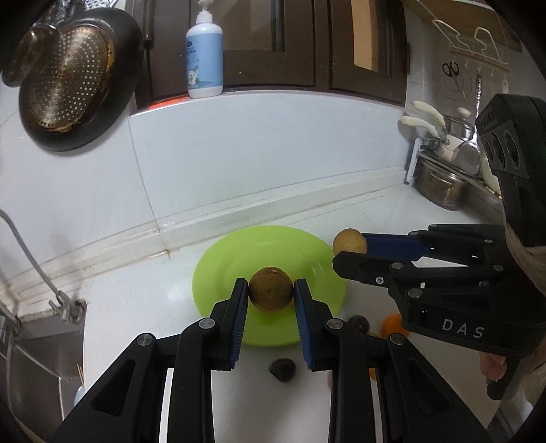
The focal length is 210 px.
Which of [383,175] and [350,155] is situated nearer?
[350,155]

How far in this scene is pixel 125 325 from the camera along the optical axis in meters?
0.22

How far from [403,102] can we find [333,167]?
0.41m

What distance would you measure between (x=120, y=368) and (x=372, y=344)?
0.09 m

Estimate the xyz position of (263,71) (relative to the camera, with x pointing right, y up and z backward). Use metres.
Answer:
(-0.014, 0.299, -0.309)

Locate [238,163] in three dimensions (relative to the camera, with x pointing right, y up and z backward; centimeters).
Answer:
(-5.4, 11.3, -33.5)

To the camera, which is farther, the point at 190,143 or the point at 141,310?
the point at 190,143

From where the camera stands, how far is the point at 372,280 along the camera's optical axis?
0.354 feet

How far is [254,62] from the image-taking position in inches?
11.49

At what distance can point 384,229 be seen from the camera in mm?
388

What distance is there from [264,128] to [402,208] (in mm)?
389

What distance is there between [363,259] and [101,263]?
406 mm

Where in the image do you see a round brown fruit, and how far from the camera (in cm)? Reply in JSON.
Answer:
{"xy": [271, 295], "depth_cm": 10.5}

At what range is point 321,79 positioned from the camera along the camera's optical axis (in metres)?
0.36

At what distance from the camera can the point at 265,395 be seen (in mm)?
169

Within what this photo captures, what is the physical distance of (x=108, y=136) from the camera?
0.21m

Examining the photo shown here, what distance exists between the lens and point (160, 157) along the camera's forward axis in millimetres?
268

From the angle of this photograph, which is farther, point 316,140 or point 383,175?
point 383,175

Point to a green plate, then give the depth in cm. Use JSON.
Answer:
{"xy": [238, 251], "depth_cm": 33.0}
